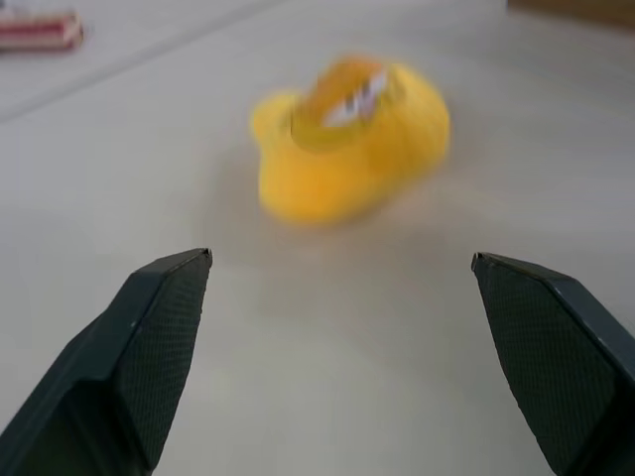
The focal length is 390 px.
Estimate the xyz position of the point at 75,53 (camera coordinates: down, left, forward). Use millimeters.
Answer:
(-180, 231, 377)

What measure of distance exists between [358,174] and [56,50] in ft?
1.227

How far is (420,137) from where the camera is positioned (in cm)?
17.1

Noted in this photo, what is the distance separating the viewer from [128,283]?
0.073 meters

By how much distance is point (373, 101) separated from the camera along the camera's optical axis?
0.544 feet

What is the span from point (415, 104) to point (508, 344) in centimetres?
11.6

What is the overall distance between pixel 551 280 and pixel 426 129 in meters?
0.112

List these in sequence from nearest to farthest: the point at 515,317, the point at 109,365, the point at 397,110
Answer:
the point at 109,365 → the point at 515,317 → the point at 397,110

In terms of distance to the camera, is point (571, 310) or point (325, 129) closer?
point (571, 310)

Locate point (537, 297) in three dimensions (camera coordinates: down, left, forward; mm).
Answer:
(11, -43, 76)

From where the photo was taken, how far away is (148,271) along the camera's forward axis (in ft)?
0.256

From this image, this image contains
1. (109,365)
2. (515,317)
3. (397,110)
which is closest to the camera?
(109,365)

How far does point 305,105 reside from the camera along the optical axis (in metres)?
0.179

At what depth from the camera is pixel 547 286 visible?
7.3 cm

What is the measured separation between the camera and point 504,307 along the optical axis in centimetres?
8.9

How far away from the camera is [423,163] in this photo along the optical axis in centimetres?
17.7

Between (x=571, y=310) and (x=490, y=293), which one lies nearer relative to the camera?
(x=571, y=310)

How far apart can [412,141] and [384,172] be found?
18 millimetres

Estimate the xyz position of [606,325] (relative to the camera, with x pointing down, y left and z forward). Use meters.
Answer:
(0.014, -0.049, 0.064)

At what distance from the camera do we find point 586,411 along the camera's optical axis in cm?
6.2

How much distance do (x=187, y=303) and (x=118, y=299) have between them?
0.060 feet

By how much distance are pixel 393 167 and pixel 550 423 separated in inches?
4.74

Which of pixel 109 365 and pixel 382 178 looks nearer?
pixel 109 365
